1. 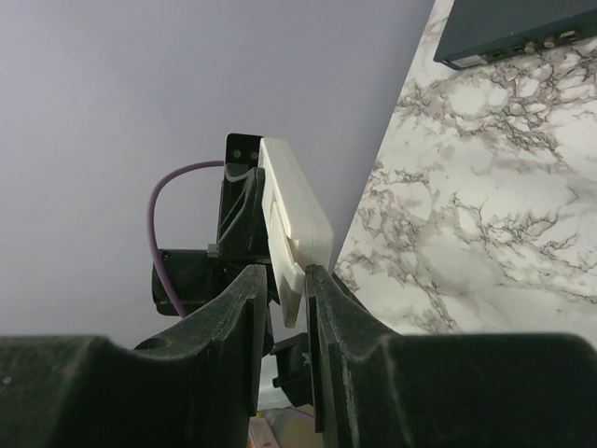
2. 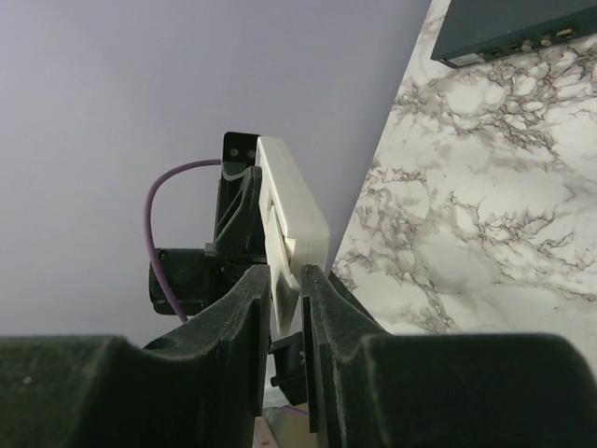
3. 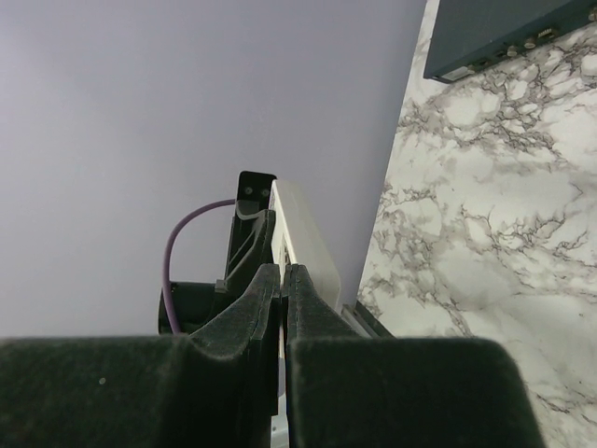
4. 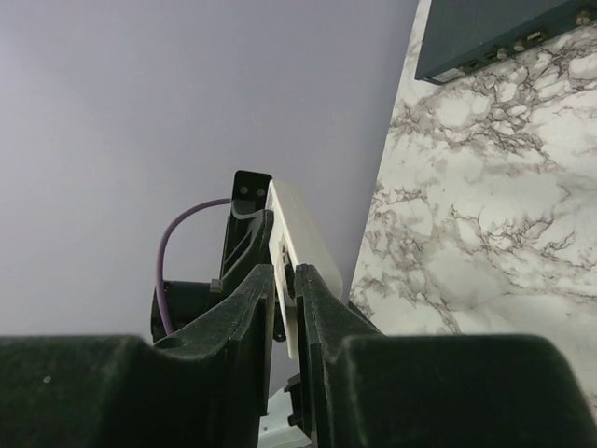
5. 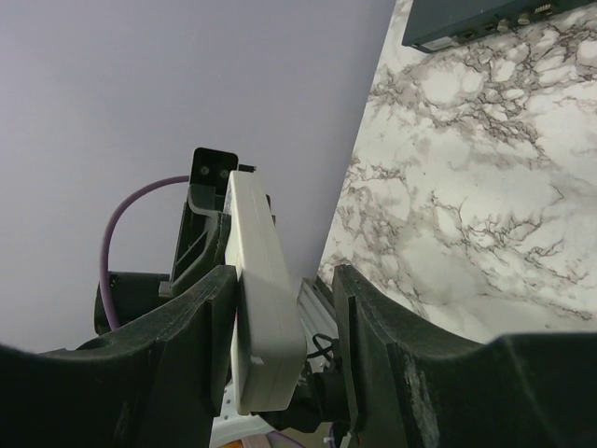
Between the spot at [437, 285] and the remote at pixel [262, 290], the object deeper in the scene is the spot at [437, 285].
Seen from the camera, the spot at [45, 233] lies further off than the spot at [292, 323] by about 47.6 cm.
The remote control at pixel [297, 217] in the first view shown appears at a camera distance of 15.7 cm.
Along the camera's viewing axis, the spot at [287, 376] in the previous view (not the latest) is 79.5 cm out.
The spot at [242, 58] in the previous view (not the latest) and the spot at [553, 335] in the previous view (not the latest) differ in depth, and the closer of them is the spot at [553, 335] in the previous view (not the latest).
